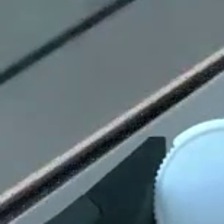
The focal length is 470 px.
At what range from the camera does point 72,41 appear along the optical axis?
6.193ft

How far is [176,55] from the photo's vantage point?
62.61 inches

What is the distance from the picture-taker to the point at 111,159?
0.892 feet

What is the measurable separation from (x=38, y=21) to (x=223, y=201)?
2059 mm

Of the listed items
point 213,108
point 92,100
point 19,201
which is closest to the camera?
point 213,108

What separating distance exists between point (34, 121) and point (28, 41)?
1.495ft

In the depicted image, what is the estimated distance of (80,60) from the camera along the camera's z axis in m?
1.79

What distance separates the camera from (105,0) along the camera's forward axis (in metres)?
1.97

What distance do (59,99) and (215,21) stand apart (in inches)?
24.44

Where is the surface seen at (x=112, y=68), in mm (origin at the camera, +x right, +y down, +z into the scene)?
(7, -154, 1691)

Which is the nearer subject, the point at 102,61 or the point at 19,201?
the point at 19,201

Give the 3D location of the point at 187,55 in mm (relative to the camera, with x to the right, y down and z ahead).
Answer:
(255, -190, 1570)

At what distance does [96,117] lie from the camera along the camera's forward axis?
157.5cm

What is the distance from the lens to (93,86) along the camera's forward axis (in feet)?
5.48

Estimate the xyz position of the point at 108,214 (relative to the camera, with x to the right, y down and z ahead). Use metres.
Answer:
(0.000, 0.015, 0.071)

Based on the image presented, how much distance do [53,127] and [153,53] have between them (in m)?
0.43

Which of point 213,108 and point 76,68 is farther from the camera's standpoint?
point 76,68

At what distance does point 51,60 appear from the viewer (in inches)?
73.48

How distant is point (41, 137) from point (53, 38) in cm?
50.0

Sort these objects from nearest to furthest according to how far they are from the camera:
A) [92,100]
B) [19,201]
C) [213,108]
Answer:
1. [213,108]
2. [19,201]
3. [92,100]

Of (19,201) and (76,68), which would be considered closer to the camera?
(19,201)

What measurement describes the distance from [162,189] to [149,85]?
4.888ft

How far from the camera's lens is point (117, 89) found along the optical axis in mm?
1619
